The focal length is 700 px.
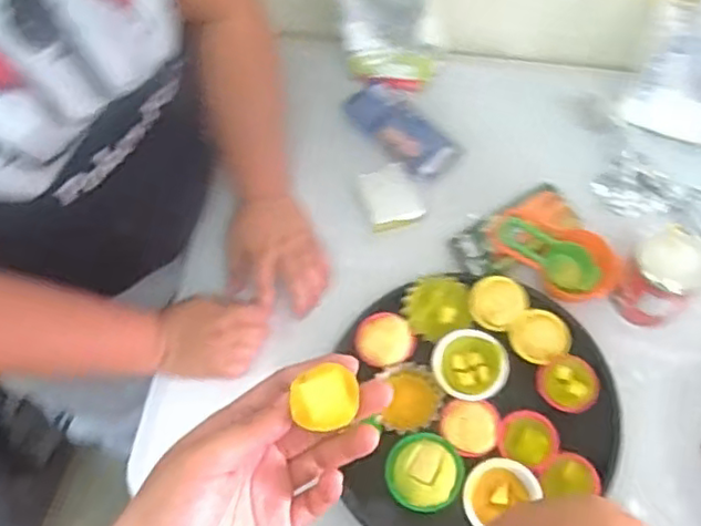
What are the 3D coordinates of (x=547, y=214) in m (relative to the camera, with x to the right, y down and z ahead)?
(0.210, -0.052, 0.734)

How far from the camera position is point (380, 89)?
825 mm

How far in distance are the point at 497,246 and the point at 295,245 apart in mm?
211

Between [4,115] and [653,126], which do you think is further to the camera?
[653,126]

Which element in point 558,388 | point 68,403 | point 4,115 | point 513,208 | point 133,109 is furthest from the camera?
point 68,403

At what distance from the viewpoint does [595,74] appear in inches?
30.65

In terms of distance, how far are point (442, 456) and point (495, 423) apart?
5.9 cm

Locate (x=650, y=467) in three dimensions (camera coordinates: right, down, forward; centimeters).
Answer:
(29.3, 20.0, 66.5)

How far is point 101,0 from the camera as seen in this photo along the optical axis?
486 millimetres

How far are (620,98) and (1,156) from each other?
0.610 m

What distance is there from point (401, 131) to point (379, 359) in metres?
0.263

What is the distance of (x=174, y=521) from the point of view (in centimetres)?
31.2

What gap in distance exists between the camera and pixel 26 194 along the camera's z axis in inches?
20.42

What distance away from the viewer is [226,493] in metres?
0.329

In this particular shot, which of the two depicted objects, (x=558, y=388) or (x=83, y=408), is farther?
(x=83, y=408)

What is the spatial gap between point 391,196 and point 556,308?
214 mm

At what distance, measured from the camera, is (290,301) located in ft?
2.404

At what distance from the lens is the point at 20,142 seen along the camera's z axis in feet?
1.596

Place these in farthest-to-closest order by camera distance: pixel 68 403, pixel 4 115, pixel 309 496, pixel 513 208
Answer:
pixel 68 403, pixel 513 208, pixel 4 115, pixel 309 496

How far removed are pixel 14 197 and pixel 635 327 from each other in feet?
1.890

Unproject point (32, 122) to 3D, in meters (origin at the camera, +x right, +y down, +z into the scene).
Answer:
(-0.211, -0.094, 0.485)

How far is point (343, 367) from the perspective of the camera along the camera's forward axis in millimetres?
348

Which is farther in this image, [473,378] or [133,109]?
[473,378]
